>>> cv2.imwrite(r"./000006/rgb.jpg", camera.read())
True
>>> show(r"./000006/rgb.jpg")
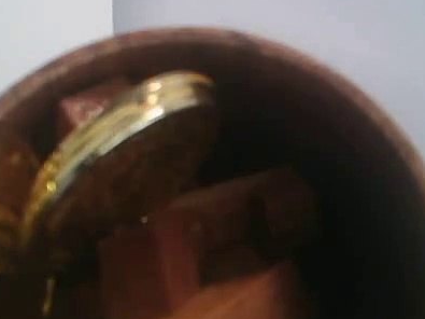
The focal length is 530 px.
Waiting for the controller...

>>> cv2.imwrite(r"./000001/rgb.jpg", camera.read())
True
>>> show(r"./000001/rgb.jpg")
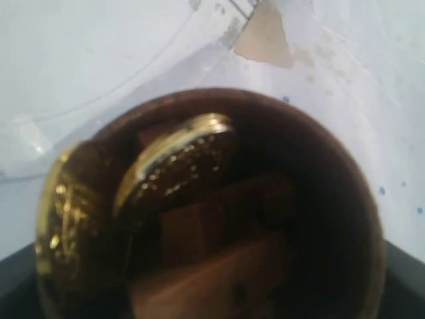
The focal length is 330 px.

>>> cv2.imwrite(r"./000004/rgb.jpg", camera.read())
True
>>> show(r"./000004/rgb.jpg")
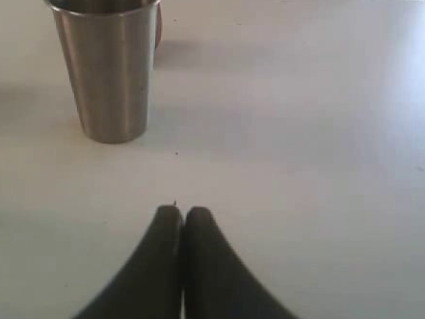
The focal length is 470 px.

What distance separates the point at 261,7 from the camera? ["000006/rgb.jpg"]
42.8 centimeters
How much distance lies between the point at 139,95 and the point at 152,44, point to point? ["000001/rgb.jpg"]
9.4 centimeters
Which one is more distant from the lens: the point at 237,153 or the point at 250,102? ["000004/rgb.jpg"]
The point at 250,102
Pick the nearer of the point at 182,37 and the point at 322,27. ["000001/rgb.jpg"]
The point at 182,37
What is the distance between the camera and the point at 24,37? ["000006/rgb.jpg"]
32.9 centimeters
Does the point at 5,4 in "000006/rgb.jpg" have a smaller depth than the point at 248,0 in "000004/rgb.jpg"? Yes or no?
Yes
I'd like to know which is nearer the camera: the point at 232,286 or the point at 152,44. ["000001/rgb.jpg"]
The point at 232,286
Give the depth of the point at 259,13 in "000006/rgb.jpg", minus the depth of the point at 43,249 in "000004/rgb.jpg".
11.9 centimeters
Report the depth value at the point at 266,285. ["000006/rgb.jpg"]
8.7 centimeters
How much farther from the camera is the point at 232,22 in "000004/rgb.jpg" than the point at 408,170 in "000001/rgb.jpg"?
11.2 centimeters
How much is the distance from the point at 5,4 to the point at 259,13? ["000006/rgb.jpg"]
20.2 centimeters
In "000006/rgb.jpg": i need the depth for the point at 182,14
45.6 centimeters
